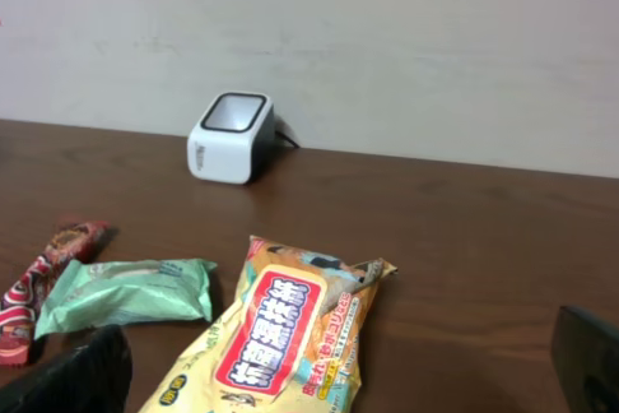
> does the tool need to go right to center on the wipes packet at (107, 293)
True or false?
False
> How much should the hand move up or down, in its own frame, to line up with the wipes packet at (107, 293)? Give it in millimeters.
113 mm down
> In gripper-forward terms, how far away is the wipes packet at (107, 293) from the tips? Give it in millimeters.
172 mm
